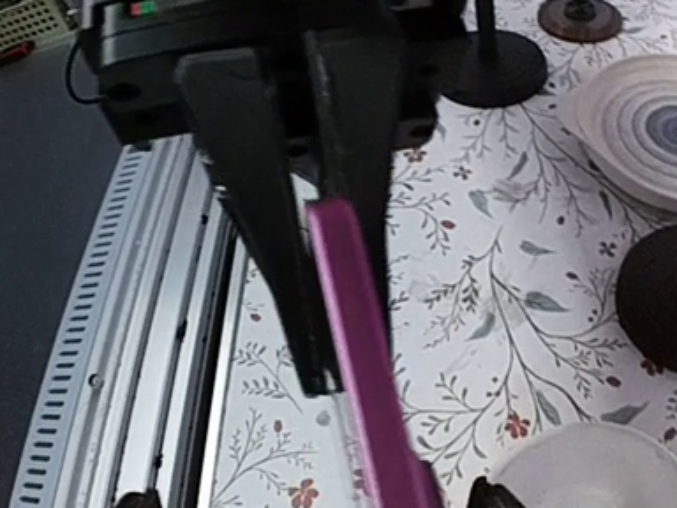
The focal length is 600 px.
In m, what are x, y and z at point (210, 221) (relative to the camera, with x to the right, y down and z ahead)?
(-0.107, -0.027, 0.498)

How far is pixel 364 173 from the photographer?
0.424ft

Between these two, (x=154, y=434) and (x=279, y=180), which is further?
(x=154, y=434)

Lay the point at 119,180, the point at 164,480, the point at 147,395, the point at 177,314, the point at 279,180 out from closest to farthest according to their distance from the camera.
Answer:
1. the point at 279,180
2. the point at 164,480
3. the point at 147,395
4. the point at 177,314
5. the point at 119,180

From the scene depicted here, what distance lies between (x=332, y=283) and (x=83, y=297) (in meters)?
0.42

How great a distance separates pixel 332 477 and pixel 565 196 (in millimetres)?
264

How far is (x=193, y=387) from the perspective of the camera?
1.311 ft

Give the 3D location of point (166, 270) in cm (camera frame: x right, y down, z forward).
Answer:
(-13.8, 1.4, 47.0)

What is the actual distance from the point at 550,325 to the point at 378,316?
30.5 centimetres

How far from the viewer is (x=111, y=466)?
0.37 m

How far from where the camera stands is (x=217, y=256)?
471 mm

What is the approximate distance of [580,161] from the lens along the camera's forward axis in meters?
0.45

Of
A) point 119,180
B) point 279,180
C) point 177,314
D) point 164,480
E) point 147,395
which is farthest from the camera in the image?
point 119,180

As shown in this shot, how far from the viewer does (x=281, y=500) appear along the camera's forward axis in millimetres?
339

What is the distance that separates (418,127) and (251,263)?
0.30m

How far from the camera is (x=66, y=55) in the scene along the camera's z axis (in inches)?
30.21

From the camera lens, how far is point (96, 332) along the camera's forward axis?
0.44 meters

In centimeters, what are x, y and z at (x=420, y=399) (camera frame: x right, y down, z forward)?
(5.1, 9.0, 36.2)

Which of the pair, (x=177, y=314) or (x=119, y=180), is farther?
(x=119, y=180)

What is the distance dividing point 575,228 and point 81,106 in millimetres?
566

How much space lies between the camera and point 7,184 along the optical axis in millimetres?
599

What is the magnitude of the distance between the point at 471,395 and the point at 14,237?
45.3 cm

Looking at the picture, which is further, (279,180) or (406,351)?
(406,351)
